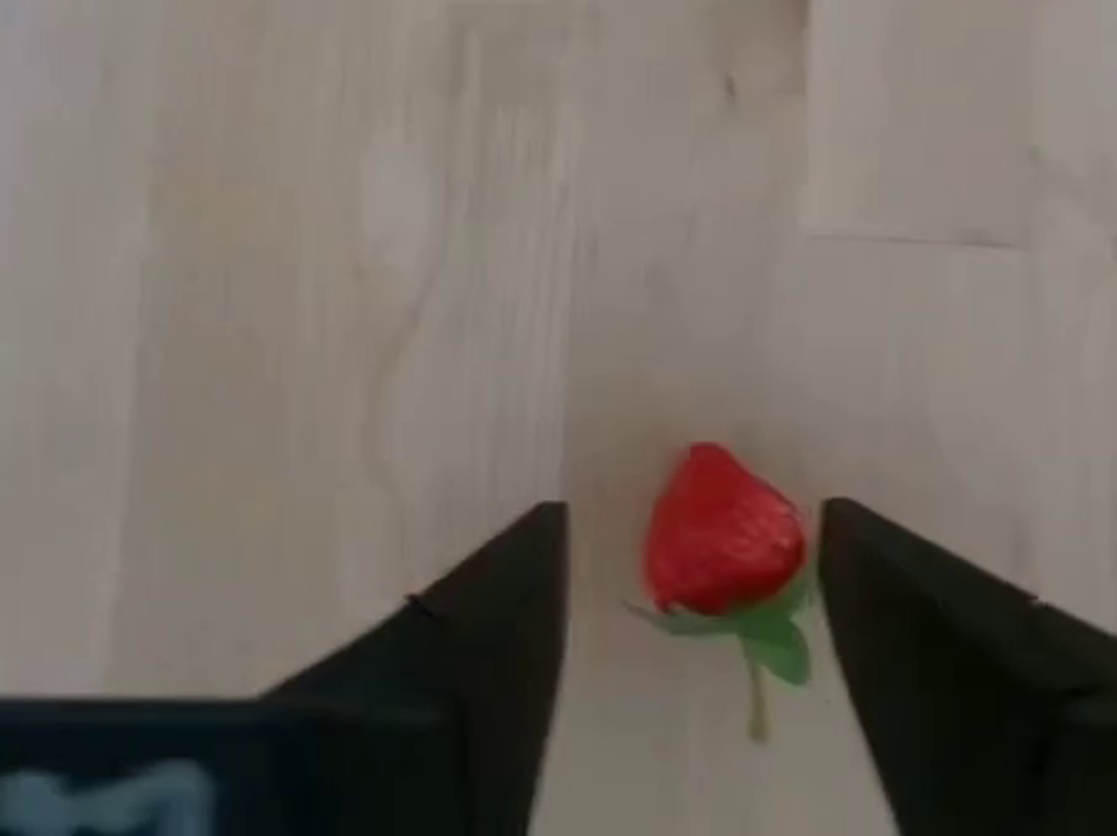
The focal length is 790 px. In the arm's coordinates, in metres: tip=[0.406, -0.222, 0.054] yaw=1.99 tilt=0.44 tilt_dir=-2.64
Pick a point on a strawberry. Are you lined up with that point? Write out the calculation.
Strawberry: at (728, 573)
Spot straight below the gripper: (680, 517)
Offset right in the image ≈ 0.008 m
Offset up in the image ≈ -0.009 m
Image right, in the arm's axes = (cos(yaw), sin(yaw)) = (cos(1.99), sin(1.99)) = (-0.407, 0.913)
Image up, in the arm's axes = (-sin(yaw), cos(yaw)) = (-0.913, -0.407)
Move = offset right × image right + offset up × image up = 0.008 × (-0.407, 0.913) + (-0.009) × (-0.913, -0.407) = (0.005, 0.011) m
Target = tip + move = (0.406, -0.222) + (0.005, 0.011) = (0.411, -0.211) m
Length of the move = √(0.005² + 0.011²) = 0.012 m
Lined up (within 0.02 m)? 0.012 < 0.02, so yes
